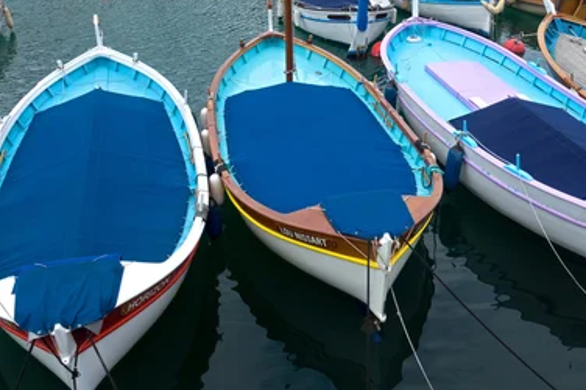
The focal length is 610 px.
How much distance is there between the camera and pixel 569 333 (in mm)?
13493

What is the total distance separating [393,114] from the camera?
54.2 ft

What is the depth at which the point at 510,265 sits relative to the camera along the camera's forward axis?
1552 cm

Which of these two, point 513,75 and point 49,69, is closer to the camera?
point 513,75

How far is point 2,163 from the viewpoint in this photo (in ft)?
51.0

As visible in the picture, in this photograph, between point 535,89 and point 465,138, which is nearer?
point 465,138

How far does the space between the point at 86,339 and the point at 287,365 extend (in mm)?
4224

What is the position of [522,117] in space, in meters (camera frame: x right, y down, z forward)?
(6.37, -2.13, 16.39)

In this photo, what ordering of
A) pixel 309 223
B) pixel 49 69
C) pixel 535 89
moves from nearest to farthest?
pixel 309 223 → pixel 535 89 → pixel 49 69

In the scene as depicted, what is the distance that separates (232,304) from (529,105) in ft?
32.2

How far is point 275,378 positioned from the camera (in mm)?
12822

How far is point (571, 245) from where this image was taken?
1476 centimetres

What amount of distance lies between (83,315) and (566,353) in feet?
31.9

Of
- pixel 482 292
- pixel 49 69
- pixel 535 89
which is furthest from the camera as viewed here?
pixel 49 69

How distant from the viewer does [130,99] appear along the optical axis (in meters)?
17.7

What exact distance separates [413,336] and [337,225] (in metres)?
3.46

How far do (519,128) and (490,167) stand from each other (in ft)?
5.05

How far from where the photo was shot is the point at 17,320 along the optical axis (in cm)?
1037

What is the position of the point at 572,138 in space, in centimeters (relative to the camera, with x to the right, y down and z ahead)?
(731, -147, 1538)

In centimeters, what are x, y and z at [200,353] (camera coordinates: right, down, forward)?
(-190, 329, 1341)

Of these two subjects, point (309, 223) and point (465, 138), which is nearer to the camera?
point (309, 223)

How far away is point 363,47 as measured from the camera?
27311mm

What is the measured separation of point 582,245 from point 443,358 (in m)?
4.58
